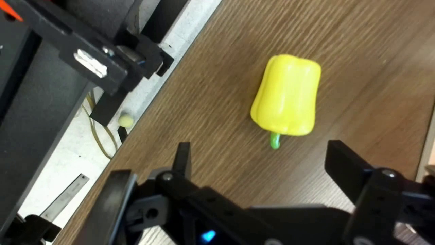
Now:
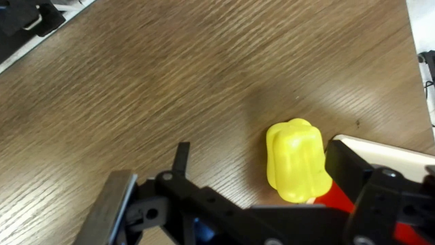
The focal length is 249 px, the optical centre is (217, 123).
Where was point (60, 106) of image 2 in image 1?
[188, 121]
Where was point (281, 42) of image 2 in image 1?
[353, 17]
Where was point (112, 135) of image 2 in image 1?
[227, 136]
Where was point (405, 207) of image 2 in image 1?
on the gripper
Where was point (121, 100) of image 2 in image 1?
[228, 106]
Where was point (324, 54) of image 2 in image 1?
[401, 14]
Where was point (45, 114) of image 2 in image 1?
[179, 130]
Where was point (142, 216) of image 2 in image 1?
on the gripper
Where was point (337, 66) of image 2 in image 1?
[420, 20]
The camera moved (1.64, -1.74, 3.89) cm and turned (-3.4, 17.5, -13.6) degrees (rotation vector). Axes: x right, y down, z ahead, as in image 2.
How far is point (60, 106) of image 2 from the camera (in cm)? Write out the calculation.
In image 1: (188, 121)
Lens distortion: small
Corrected for the turn = (188, 121) rotated by (3.4, -17.5, 13.6) degrees = (109, 88)
Shift in x = 109 - 60 = 49 px
Pixels from centre = 109 - 217 = -108 px
Depth = (focal length * move right - pixels from centre * move ahead) / shift = (249 * 1.64 - (-108) * 3.89) / 49 = (408.36 - (-420.12)) / 49 = 828.48 / 49 = 16.9 cm
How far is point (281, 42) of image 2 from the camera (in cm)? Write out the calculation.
In image 1: (353, 17)
Lens distortion: small
Corrected for the turn = (353, 17) rotated by (3.4, -17.5, 13.6) degrees = (288, 37)
Shift in x = 288 - 281 = 7 px, too small to triangulate
Depth by eye: about 18.9 cm
